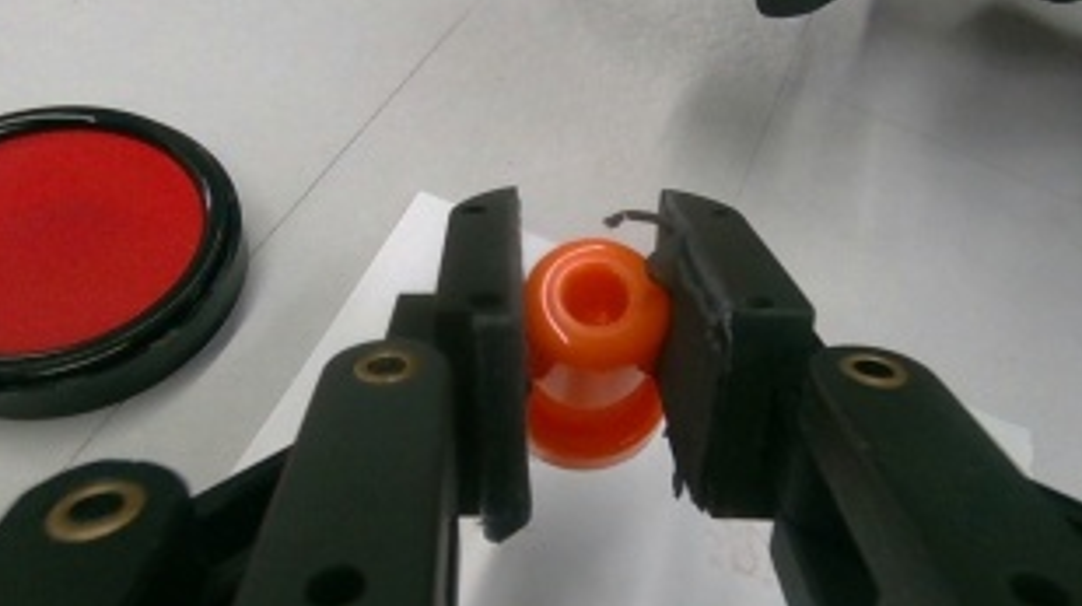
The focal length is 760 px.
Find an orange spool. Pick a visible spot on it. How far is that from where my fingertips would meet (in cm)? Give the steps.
Where the fingertips would meet: pixel (569, 296), depth ≈ 10.8 cm
Orange spool: pixel (593, 299), depth ≈ 9.5 cm
Ahead = object depth - fingertip depth = 9.5 - 10.8 = -1.3 cm
Right of the fingertips ≈ 0.2 cm
Down from the fingertips ≈ 0.1 cm
Total distance = √(ahead² + right² + down²) = √((-1.3)² + 0.2² + 0.1²) = 1.3 cm
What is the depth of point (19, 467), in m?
0.13
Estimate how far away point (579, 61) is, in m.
0.22
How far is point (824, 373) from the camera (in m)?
0.07
